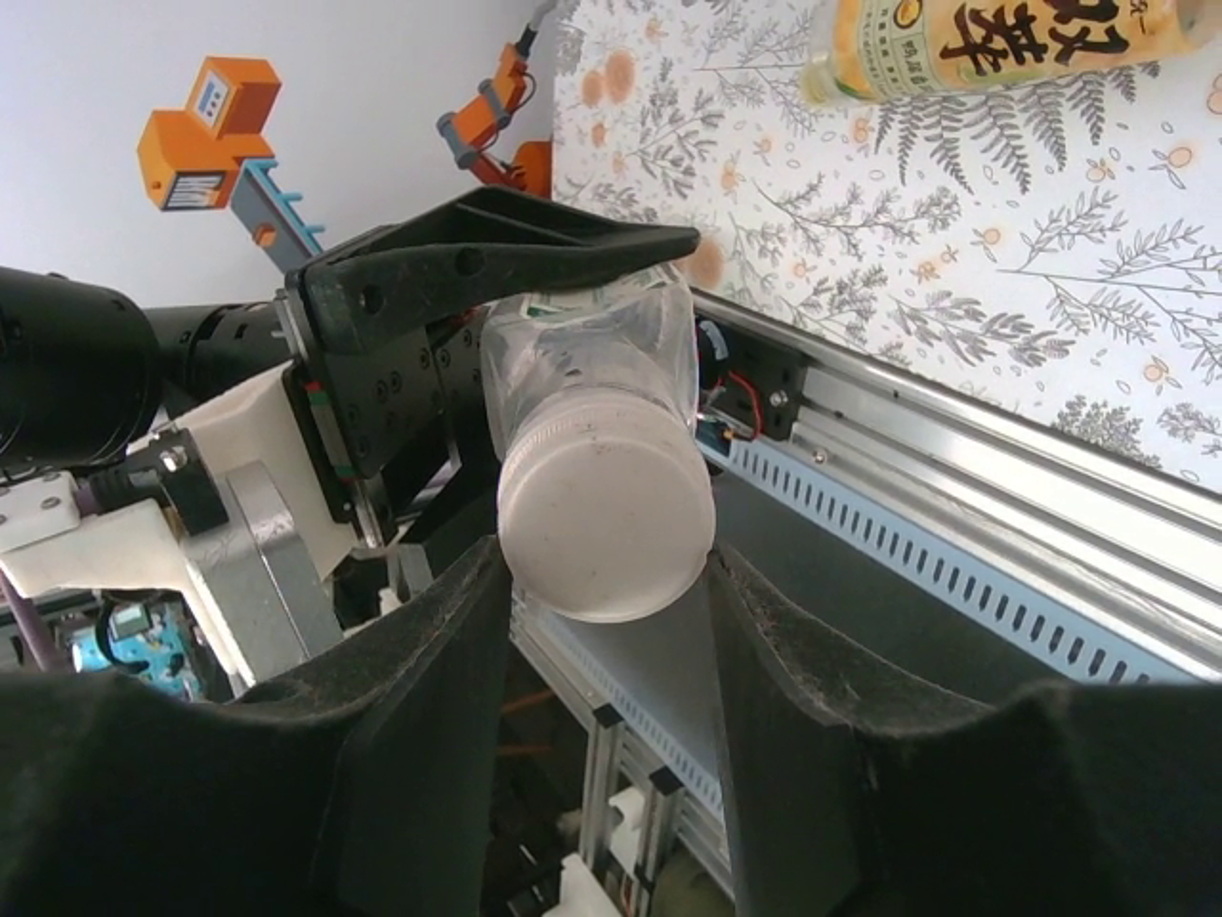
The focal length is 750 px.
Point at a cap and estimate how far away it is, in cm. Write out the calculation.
Position in the image: (604, 501)
Edges: (607, 392), (607, 621)
Size in the image = 621 - 392 = 229 px
Real size ≈ 4.2 cm
Depth = focal length × real size / size in the image = 750 × 4.2 / 229 = 13.8 cm
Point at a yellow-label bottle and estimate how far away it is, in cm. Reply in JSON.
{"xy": [881, 48], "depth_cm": 36.8}
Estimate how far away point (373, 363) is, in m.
0.212
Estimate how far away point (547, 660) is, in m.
1.019
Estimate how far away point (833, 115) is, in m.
0.468
